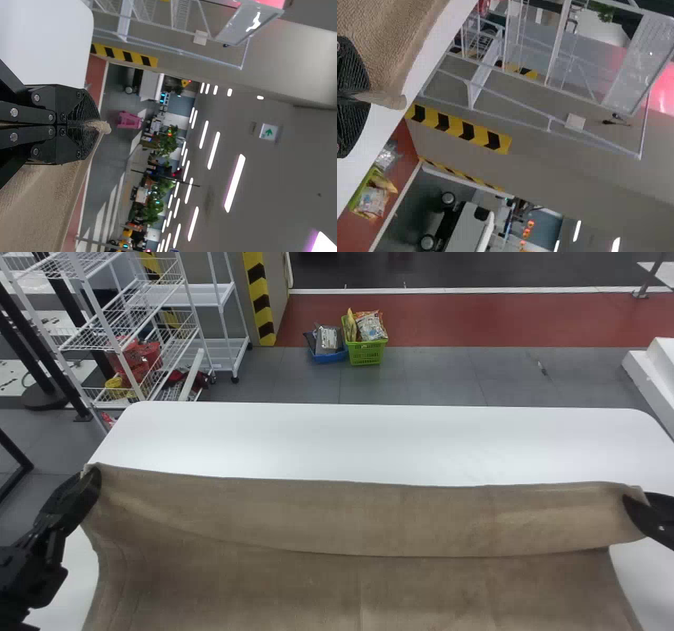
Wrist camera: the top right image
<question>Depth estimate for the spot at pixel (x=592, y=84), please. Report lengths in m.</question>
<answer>about 2.590 m</answer>
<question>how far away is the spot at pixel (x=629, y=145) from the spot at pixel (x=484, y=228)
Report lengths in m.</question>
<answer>about 2.348 m</answer>
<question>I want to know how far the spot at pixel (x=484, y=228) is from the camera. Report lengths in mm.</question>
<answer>about 4189 mm</answer>
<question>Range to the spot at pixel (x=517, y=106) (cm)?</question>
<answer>about 252.9 cm</answer>
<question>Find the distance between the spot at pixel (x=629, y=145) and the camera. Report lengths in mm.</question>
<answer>about 2388 mm</answer>
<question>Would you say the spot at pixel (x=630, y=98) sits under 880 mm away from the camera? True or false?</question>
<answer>false</answer>
